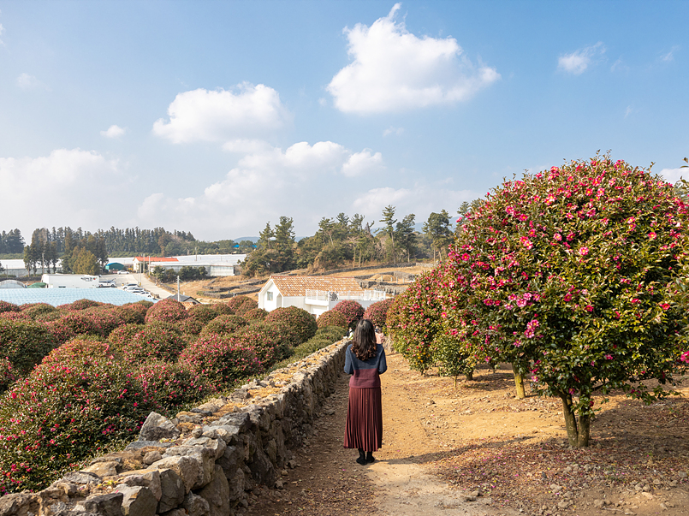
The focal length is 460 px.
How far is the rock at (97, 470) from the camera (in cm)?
360.2
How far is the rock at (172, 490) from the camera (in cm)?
344.9
